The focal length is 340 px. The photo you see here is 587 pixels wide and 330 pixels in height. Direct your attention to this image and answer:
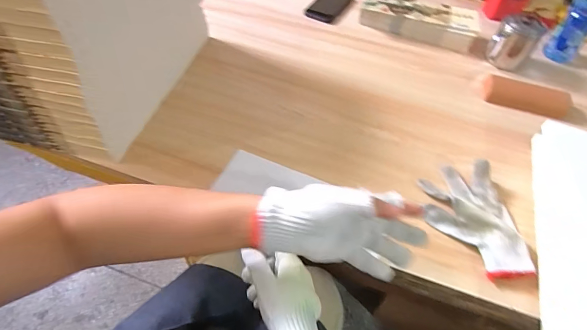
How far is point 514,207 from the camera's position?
0.526 meters

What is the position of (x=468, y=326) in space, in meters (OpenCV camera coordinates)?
(0.497, 0.456, 0.940)

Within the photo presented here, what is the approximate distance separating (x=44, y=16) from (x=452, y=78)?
0.691 m

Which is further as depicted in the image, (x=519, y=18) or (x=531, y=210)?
(x=519, y=18)

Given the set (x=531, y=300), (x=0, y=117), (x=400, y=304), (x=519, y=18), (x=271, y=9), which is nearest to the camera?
(x=531, y=300)

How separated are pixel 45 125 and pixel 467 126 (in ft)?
2.256

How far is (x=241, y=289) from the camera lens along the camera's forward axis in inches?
24.09

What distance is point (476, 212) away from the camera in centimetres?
49.1

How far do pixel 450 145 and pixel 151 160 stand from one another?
1.663 ft

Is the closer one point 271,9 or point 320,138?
point 320,138

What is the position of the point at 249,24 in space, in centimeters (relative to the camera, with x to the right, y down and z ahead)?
(-10.0, -32.8, 81.7)

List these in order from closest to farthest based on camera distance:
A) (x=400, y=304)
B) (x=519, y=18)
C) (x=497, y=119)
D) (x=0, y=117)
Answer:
1. (x=0, y=117)
2. (x=497, y=119)
3. (x=519, y=18)
4. (x=400, y=304)

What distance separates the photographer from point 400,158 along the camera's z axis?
1.891 ft

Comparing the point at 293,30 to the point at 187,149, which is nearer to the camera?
the point at 187,149

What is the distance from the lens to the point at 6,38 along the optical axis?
394 mm

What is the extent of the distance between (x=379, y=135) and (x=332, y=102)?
0.110 meters

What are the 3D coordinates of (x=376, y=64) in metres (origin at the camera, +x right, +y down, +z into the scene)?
(0.180, -0.215, 0.731)

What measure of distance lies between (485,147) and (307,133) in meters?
0.320

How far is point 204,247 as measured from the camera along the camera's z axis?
33.5 centimetres

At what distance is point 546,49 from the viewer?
0.770 m

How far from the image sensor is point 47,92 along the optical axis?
443 millimetres

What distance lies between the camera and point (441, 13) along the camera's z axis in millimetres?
768

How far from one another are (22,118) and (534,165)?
2.598 ft
